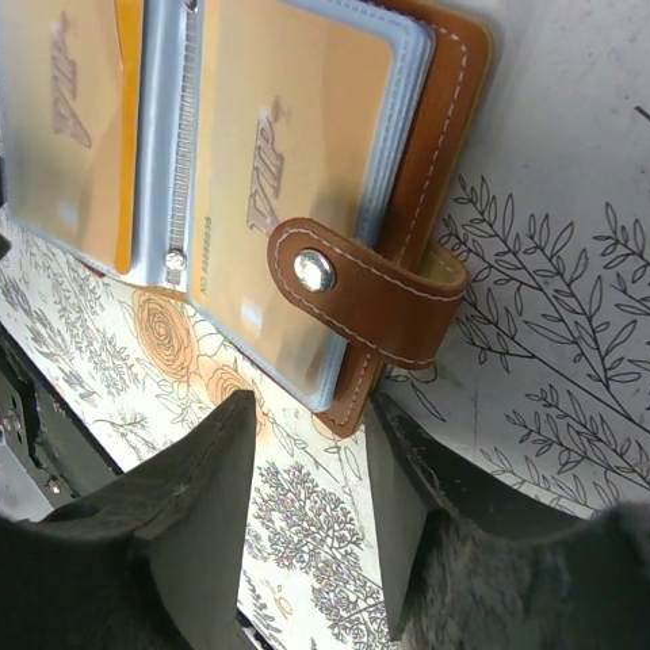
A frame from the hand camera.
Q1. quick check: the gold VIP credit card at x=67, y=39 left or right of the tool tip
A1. left

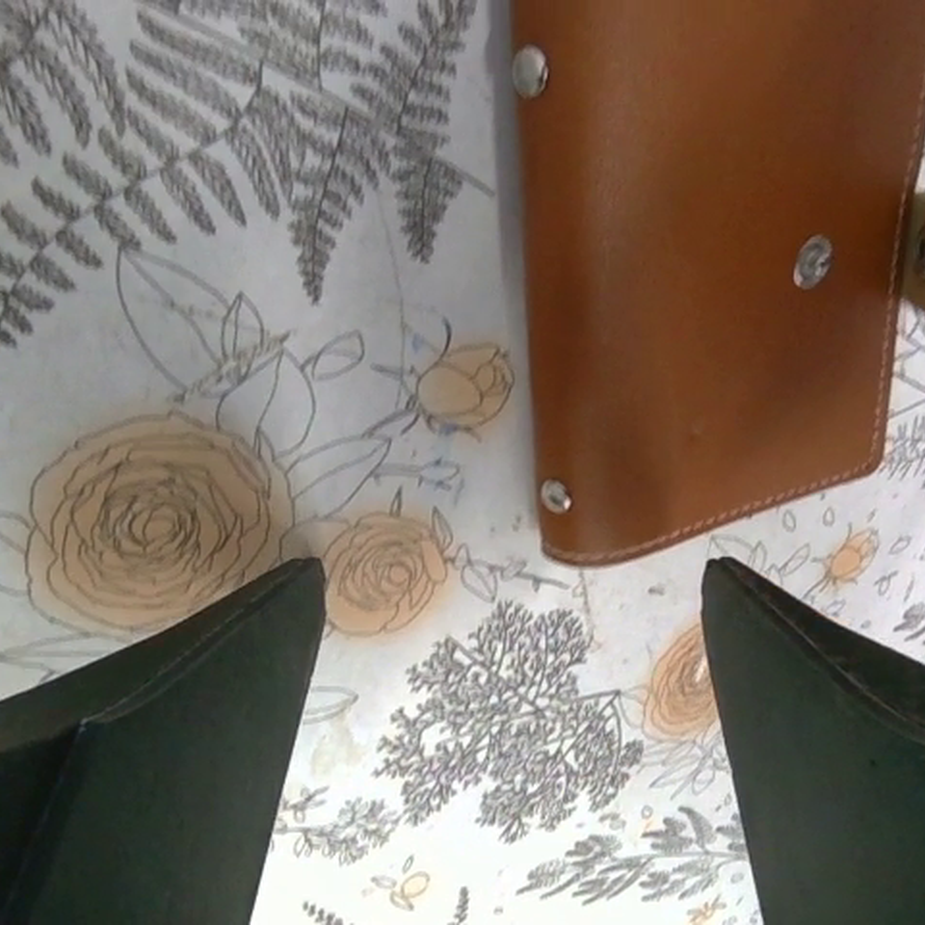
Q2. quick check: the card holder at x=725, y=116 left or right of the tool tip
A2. right

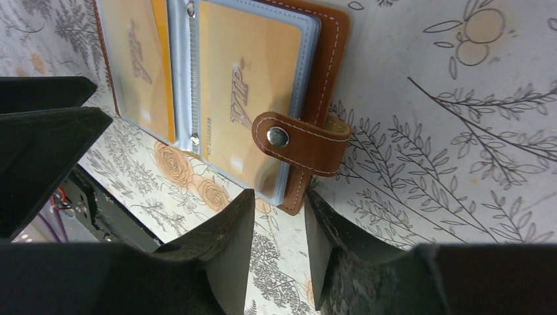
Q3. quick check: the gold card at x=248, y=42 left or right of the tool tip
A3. left

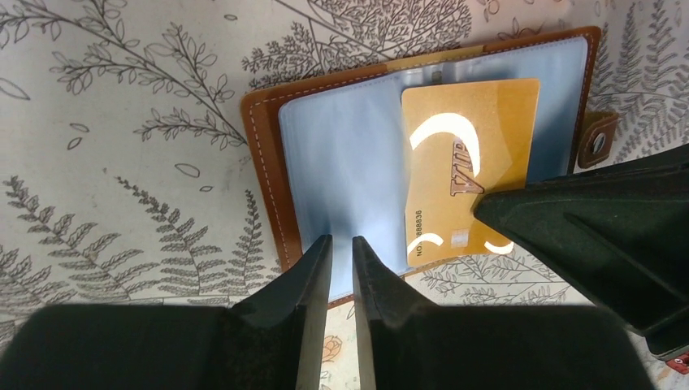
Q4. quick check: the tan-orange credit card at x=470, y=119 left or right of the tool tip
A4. right

